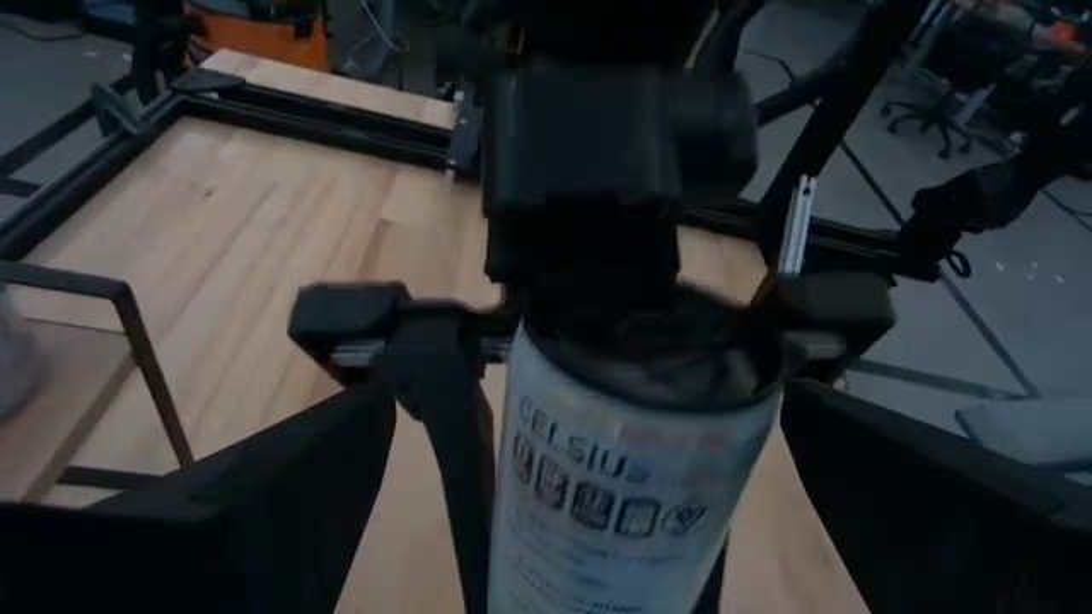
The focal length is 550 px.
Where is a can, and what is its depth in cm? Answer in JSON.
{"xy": [645, 384], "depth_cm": 9.9}
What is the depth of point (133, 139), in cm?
55.1
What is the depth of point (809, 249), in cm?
76.3
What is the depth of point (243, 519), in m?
0.06
